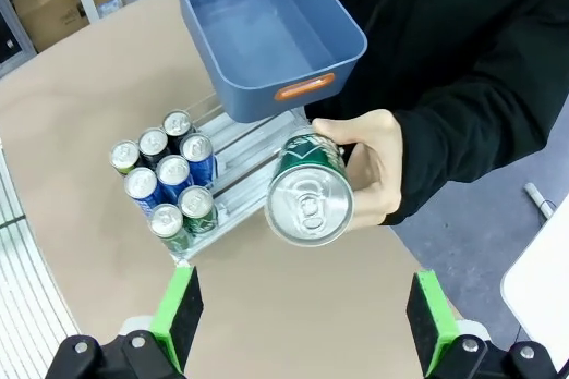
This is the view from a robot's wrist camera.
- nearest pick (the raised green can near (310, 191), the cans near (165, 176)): The raised green can
